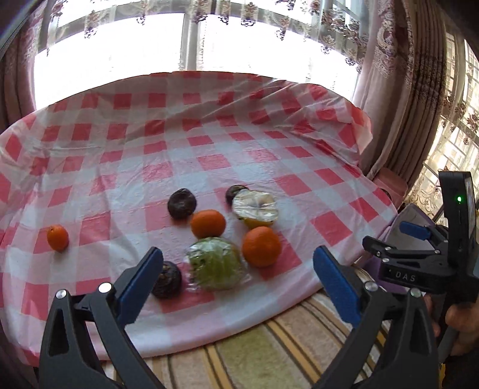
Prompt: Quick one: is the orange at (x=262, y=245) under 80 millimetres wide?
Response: yes

